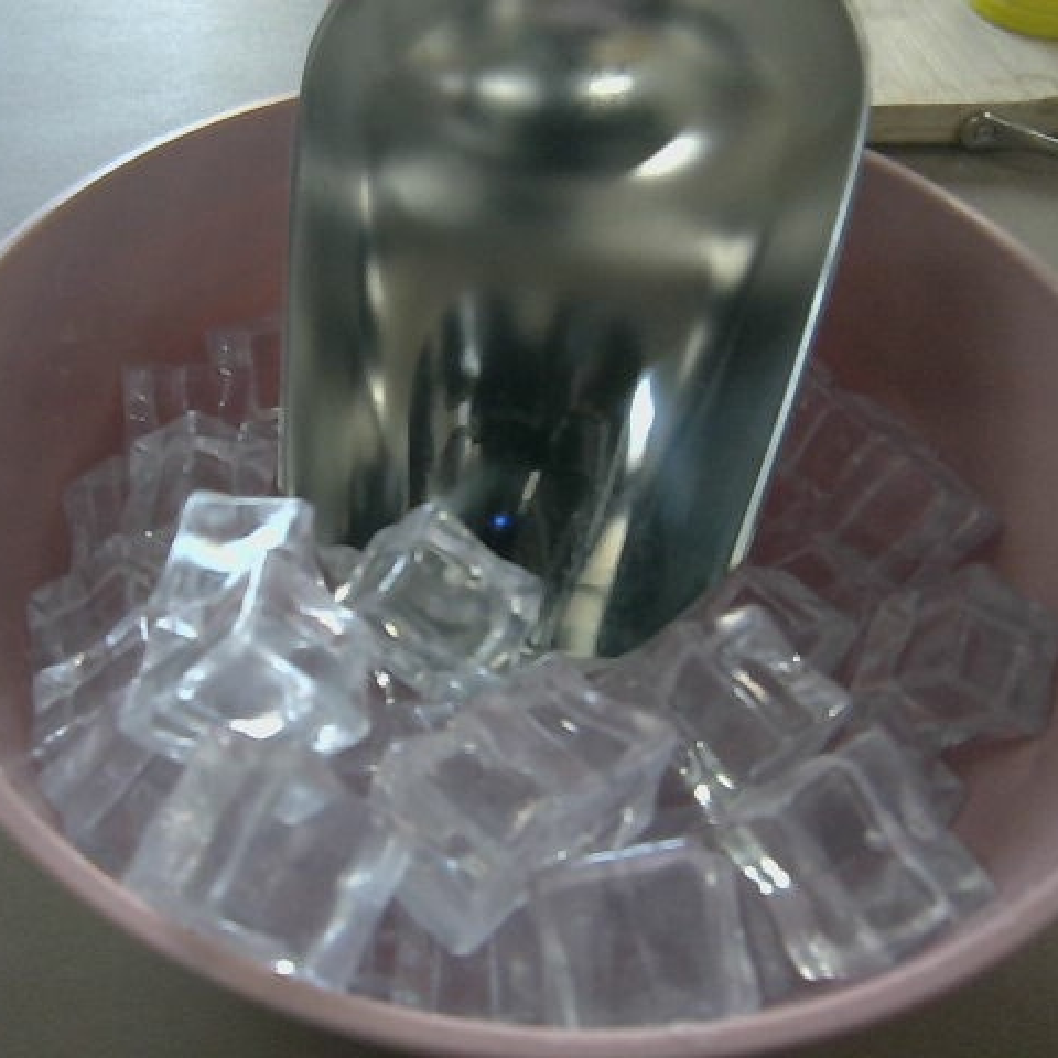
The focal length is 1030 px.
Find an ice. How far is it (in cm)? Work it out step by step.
Pixel: (258, 854)
Edges: (171, 797), (384, 908)
Span in pixels = sqrt((384 - 171)^2 + (908 - 797)^2) = 240 px
Real span ≈ 3.0 cm
Depth = focal length * real span / span in pixels = 1030 * 3.0 / 240 = 12.9 cm
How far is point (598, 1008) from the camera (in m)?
0.127
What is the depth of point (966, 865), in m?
0.130
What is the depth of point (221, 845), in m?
0.128
